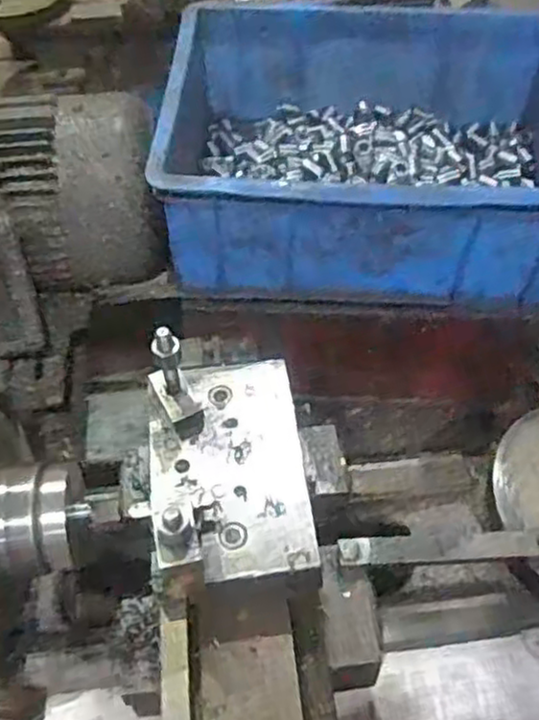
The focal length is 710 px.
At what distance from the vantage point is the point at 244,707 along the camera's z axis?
459mm

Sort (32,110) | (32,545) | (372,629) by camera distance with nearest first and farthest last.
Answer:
(32,545) < (372,629) < (32,110)

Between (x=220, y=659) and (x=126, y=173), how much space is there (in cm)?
42.0

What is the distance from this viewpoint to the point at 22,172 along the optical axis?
2.105 ft

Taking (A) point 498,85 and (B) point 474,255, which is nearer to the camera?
(B) point 474,255

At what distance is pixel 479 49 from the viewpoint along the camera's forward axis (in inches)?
30.48

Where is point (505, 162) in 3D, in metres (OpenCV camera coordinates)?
(0.255, -0.213, 0.753)

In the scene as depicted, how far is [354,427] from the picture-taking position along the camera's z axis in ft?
2.540

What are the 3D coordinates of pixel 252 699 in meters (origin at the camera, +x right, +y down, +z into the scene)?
(-0.010, 0.217, 0.462)

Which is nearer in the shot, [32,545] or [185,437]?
[32,545]

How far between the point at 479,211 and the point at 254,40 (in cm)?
33.7

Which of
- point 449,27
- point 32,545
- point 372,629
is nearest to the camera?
point 32,545

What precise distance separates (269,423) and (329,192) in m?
0.190

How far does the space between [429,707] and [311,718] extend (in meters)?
0.163

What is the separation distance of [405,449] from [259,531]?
11.34 inches

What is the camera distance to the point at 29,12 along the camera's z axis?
4.020 ft

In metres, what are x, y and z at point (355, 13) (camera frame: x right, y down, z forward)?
(0.092, -0.370, 0.742)

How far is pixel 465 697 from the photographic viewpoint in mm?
581

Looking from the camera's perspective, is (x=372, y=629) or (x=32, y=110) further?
(x=32, y=110)

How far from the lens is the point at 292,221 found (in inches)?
23.78

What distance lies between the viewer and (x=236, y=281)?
0.661 metres

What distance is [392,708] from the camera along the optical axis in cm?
57.9

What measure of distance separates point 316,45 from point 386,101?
0.108 metres
